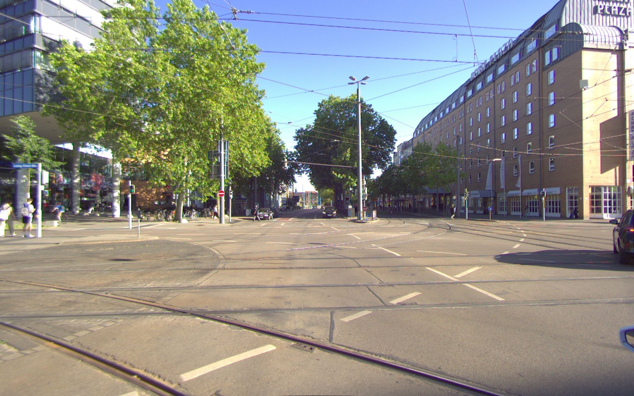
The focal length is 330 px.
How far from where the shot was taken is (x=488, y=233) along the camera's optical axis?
528 inches

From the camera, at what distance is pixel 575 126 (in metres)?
38.6

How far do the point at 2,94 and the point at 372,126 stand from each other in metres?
45.8

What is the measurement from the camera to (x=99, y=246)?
373 inches

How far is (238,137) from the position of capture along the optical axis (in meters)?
33.1

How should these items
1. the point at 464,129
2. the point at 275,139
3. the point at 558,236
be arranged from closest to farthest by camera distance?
1. the point at 558,236
2. the point at 275,139
3. the point at 464,129

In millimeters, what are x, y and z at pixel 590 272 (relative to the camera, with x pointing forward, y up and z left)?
(6556, -1400, -5468)

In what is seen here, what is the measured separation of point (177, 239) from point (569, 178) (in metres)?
46.5

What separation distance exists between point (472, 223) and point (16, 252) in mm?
19508

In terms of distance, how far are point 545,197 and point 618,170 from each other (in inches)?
312

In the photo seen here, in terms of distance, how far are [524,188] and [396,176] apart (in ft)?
78.7

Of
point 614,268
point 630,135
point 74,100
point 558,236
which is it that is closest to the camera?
point 614,268

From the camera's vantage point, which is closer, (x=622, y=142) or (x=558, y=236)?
(x=558, y=236)

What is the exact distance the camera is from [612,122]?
38483mm

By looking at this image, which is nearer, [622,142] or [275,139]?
[622,142]

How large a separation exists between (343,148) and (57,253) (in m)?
38.0

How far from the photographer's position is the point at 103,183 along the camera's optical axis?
2259 inches

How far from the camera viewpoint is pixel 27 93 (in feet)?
97.3

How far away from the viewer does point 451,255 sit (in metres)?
8.45

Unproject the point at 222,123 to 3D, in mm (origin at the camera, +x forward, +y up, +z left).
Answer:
(33423, 7558, 10018)

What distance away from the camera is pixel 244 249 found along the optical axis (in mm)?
9167

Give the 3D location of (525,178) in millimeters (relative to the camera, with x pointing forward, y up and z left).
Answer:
(47758, 3079, -30205)

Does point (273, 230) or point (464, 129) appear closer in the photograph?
point (273, 230)
